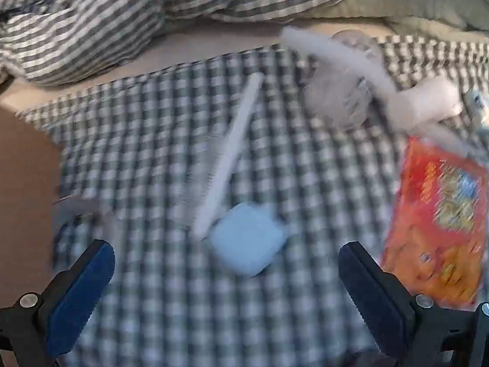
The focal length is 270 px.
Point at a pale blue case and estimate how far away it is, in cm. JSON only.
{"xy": [248, 244], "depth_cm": 18.4}
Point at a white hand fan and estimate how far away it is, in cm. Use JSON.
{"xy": [364, 83], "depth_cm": 19.9}
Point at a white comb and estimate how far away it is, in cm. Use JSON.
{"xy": [231, 146], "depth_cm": 24.1}
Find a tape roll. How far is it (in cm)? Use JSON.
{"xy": [83, 216], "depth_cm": 22.7}
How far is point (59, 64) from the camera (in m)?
0.301
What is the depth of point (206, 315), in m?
0.174
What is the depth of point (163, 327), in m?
0.172
